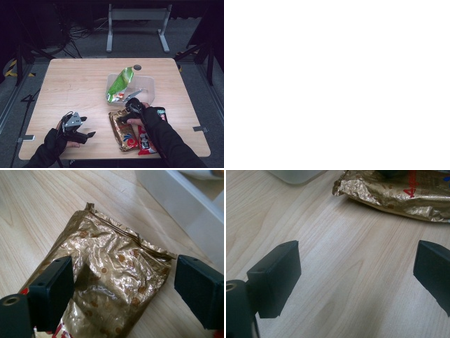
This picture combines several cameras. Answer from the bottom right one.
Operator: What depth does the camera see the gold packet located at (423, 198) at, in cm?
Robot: 16.0 cm
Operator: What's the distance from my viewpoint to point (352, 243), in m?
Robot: 0.162 m
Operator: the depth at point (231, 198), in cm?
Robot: 20.3 cm
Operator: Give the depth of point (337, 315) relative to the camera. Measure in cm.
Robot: 12.6 cm
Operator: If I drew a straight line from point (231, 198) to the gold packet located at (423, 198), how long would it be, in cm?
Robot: 23.4 cm
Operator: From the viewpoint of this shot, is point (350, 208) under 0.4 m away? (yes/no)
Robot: yes
